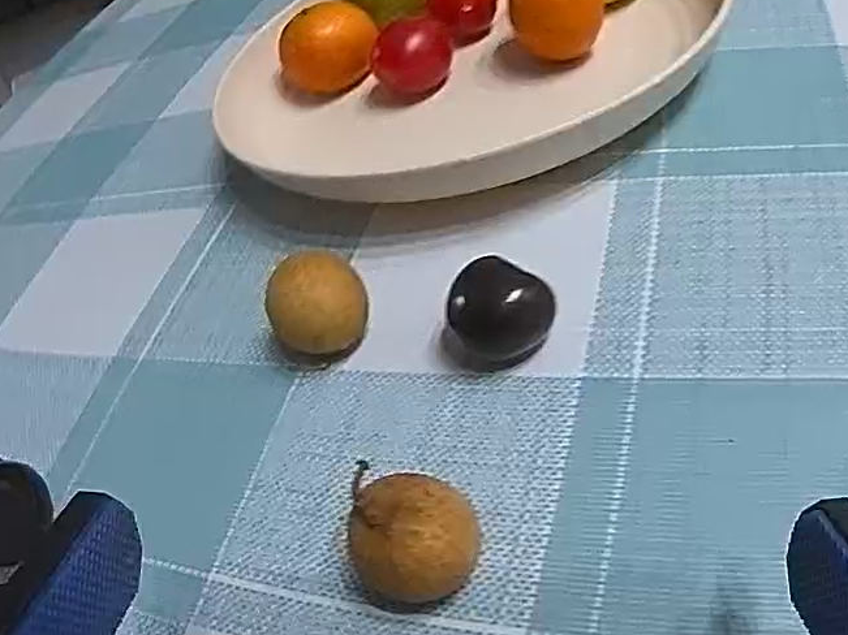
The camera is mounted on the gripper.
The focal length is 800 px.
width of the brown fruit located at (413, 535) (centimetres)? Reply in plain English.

Probably around 2.7 cm.

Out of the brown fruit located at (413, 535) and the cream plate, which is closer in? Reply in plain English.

The brown fruit is closest.

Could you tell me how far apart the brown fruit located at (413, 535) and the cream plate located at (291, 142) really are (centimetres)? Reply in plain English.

The distance is about 19.5 cm.

